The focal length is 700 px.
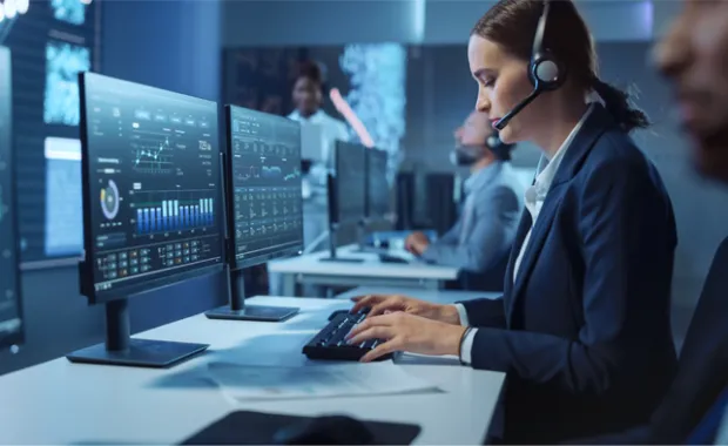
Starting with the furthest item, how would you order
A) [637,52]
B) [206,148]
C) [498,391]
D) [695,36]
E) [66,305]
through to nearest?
[637,52]
[66,305]
[206,148]
[498,391]
[695,36]

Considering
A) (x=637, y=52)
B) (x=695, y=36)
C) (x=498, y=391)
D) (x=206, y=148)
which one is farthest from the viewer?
(x=637, y=52)

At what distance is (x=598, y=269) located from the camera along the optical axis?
1039 millimetres

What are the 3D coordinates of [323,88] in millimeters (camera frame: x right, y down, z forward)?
(-285, -944, 4906)

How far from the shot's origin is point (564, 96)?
1249 millimetres

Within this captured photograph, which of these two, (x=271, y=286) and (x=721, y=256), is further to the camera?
(x=271, y=286)

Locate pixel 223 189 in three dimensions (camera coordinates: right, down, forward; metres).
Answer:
(-0.31, -0.07, 1.55)

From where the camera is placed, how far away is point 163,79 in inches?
152

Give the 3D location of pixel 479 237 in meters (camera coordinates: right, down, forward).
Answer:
(0.48, 0.06, 2.89)

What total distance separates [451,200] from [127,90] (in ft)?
9.57

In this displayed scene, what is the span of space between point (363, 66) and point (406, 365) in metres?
4.23

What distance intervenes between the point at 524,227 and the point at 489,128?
5.96 feet

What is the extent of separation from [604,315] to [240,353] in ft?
2.16

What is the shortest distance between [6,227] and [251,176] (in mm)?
518

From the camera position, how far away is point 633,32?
4723mm

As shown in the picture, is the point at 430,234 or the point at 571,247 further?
the point at 430,234

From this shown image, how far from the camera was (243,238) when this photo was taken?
157cm

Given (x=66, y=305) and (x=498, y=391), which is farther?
(x=66, y=305)

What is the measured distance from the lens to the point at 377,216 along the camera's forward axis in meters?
3.65

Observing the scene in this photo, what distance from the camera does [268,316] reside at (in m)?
1.64

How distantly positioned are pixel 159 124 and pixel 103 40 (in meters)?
2.73

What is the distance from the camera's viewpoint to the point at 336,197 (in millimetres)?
2986

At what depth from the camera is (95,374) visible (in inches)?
44.8
